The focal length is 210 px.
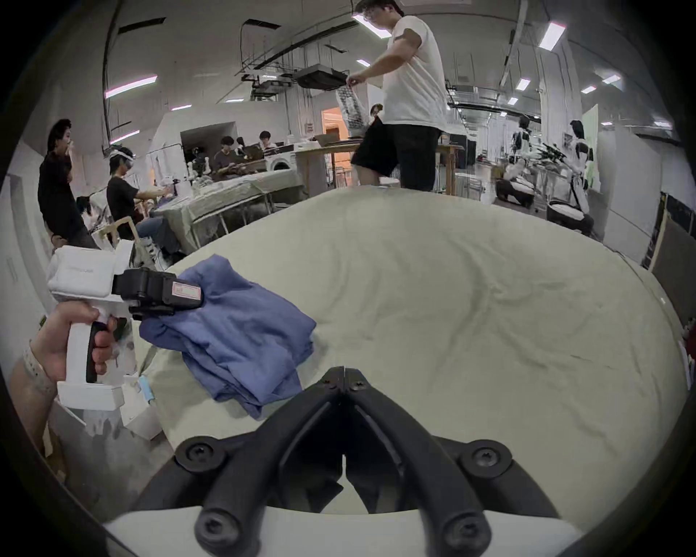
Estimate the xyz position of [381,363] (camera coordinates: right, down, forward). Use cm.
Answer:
(3.8, 9.7, 22.3)

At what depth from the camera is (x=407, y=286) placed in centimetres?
33.3

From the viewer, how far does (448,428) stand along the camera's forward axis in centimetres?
15.0

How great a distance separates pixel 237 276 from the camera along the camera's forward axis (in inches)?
9.79

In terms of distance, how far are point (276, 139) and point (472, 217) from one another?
24.822 feet

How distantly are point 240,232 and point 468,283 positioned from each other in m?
0.694

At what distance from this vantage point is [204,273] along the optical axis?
0.233 metres

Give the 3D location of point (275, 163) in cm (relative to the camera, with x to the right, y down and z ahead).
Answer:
(-91.3, -145.9, 224.9)

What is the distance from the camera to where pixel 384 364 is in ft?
0.729

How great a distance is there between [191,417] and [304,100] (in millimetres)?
8436

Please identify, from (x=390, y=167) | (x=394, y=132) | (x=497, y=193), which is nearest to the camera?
(x=394, y=132)

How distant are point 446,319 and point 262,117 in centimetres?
795.5

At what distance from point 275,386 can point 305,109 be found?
27.224 ft

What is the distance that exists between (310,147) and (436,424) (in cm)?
265.3

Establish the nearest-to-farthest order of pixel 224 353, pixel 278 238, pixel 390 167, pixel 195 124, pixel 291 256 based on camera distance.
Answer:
pixel 224 353
pixel 291 256
pixel 278 238
pixel 390 167
pixel 195 124

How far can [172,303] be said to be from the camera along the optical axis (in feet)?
0.615

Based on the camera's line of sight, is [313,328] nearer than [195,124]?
Yes

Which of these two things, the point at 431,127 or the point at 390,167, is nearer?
the point at 431,127

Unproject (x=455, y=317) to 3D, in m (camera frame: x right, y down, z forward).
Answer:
(0.155, 0.055, 0.267)

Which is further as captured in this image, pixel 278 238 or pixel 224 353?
pixel 278 238

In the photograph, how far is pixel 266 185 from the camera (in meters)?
1.511

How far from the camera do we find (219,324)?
205 millimetres

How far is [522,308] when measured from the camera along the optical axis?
0.260m
